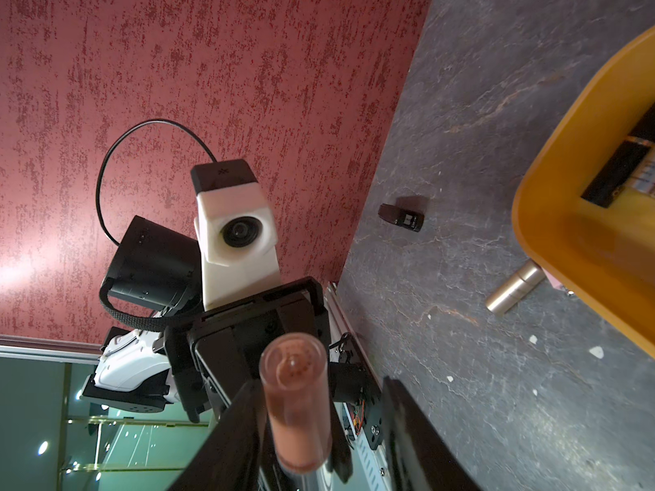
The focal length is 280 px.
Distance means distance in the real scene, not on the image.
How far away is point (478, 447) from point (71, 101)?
0.856 metres

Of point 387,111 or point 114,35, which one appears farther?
point 387,111

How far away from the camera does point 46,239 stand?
601 mm

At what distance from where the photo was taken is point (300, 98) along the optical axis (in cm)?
63.6

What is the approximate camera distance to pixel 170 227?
65.7 centimetres

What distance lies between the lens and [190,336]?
157 millimetres

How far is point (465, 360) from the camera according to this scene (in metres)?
0.339

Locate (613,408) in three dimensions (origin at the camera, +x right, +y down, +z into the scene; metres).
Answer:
(0.213, 0.114, 0.214)

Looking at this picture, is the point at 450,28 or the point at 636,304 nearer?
the point at 636,304

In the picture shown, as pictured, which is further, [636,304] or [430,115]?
[430,115]

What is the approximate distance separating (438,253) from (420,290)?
0.204 ft

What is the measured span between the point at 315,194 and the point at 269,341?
1.894ft

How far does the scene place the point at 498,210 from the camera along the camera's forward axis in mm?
336

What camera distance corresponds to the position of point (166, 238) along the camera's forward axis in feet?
0.675

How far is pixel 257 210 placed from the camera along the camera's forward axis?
13.3cm

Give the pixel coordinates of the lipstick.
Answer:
(296, 408)

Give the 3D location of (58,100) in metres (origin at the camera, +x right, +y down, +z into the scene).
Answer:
(-0.537, -0.269, 0.528)

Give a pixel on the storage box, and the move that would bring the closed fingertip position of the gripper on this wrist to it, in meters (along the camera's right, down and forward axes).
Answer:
(562, 221), offset (0.212, -0.069, 0.155)

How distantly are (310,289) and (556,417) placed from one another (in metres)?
0.240
